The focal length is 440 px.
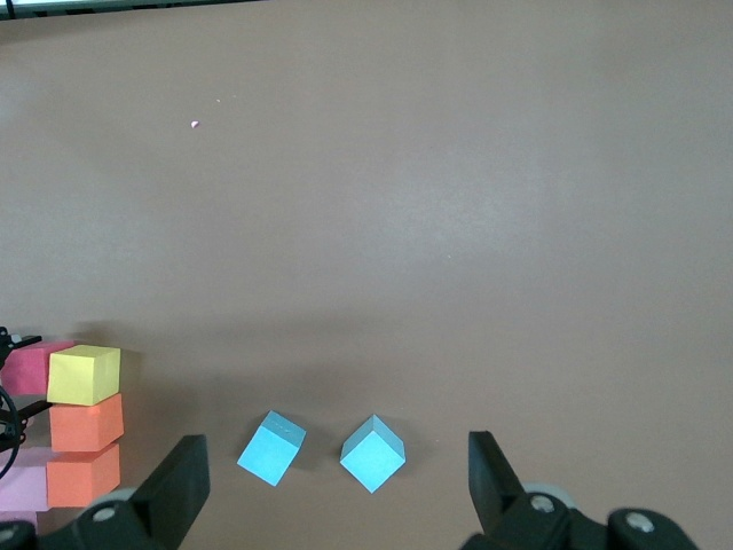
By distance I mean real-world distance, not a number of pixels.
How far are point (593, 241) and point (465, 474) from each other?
0.37 m

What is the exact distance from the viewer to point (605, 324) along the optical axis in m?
0.61

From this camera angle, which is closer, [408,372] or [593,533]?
[593,533]

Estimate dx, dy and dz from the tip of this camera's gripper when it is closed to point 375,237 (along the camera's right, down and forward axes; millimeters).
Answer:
(19, -113, 444)

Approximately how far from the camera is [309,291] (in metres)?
0.61

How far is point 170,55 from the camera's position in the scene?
1.981 ft

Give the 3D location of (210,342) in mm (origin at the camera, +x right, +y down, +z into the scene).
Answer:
(-222, 91, 620)

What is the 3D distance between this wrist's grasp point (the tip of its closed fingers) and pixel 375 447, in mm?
430

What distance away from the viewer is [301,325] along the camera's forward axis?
616 millimetres

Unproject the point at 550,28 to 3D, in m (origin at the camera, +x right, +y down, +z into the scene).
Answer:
(0.244, -0.335, 0.591)

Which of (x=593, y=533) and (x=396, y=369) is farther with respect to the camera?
(x=396, y=369)

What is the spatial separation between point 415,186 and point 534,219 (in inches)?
6.63

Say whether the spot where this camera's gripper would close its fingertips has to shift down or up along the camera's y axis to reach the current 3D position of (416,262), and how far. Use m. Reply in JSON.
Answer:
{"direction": "up", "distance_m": 0.079}

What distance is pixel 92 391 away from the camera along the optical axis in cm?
56.4

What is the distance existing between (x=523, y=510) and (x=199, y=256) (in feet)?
1.92

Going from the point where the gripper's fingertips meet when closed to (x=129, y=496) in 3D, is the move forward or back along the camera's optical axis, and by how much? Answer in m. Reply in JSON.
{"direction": "back", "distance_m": 0.049}

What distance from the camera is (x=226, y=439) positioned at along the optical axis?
625 millimetres

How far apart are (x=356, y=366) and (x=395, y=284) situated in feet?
0.41

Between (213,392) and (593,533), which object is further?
(213,392)

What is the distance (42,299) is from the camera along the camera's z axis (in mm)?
622

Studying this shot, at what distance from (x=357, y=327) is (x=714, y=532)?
57.3 cm

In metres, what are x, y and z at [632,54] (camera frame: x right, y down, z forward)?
(0.354, -0.299, 0.589)

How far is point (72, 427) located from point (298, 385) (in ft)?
0.96

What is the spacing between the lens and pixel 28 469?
0.57 meters

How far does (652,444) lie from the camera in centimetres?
61.2
